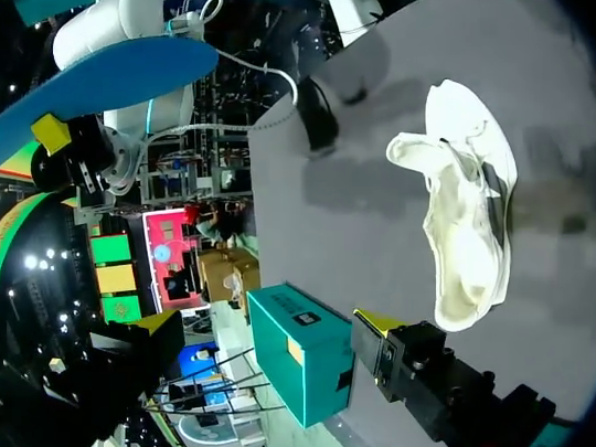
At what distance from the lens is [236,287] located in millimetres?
2888

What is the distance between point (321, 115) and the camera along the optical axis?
1.668 feet

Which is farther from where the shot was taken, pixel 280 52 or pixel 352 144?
pixel 280 52

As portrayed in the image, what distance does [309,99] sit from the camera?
53.9cm

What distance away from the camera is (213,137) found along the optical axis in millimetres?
2178

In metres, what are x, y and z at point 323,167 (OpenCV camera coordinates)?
(0.062, -0.131, 0.534)

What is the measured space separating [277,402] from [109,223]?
5.85 meters

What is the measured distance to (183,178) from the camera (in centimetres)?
212.3

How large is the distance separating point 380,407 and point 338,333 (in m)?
0.23

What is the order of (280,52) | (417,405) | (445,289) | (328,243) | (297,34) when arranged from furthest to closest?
1. (280,52)
2. (297,34)
3. (328,243)
4. (445,289)
5. (417,405)

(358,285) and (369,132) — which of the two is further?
(358,285)

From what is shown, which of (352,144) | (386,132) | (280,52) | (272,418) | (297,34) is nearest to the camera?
(386,132)

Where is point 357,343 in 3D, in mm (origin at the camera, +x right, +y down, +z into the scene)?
(28, 55, 96)

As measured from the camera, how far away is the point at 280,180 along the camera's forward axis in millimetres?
740

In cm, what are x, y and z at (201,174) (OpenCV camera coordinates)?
(-99.1, -51.1, 223.9)

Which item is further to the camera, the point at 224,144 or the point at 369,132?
the point at 224,144

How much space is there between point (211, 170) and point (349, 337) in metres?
2.17

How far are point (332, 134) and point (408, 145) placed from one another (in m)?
0.34

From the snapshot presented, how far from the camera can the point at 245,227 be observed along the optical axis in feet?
10.61

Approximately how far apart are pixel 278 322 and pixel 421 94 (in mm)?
547

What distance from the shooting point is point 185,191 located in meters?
2.18

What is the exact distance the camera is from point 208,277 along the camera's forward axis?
9.484ft

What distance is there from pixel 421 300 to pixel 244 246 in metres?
3.28
